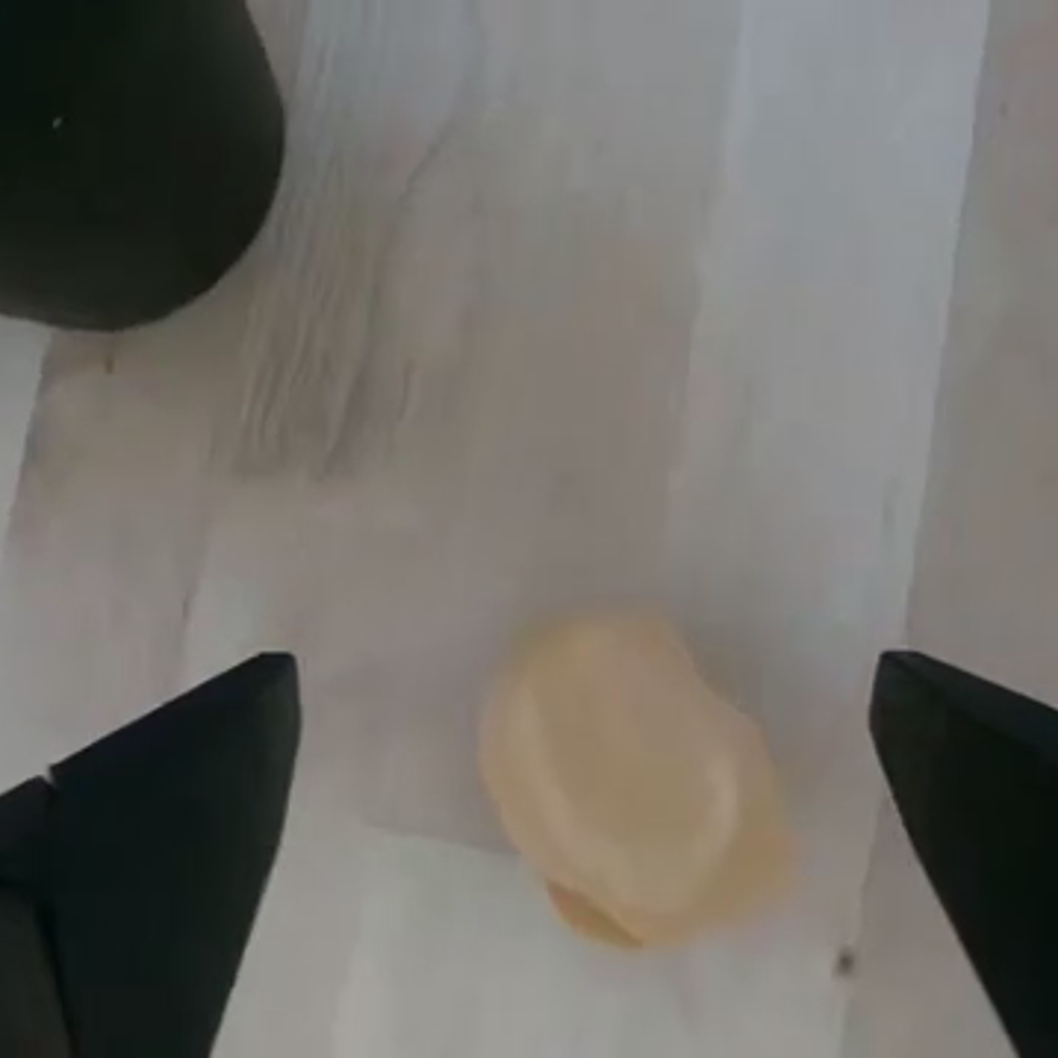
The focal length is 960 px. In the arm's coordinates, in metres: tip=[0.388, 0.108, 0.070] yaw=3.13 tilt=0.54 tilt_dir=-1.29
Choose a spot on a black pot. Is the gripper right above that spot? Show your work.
Black pot: pixel (51, 187)
Spot straight below the gripper: (618, 701)
Offset right in the picture ≈ -0.078 m
Offset up in the picture ≈ 0.073 m
Picture right, in the arm's axes = (cos(yaw), sin(yaw)) = (cos(3.13), sin(3.13)) = (-1.000, 0.012)
Picture up, in the arm's axes = (-sin(yaw), cos(yaw)) = (-0.012, -1.000)
Move = offset right · picture right + offset up · picture up = -0.078 · (-1.000, 0.012) + 0.073 · (-0.012, -1.000) = (0.077, -0.074) m
Goal = tip + move = (0.388, 0.108) + (0.077, -0.074) = (0.465, 0.034) m
Length of the move = √(0.077² + (-0.074)²) = 0.107 m
Lined up (within 0.02 m)? 0.107 ≥ 0.02, so no
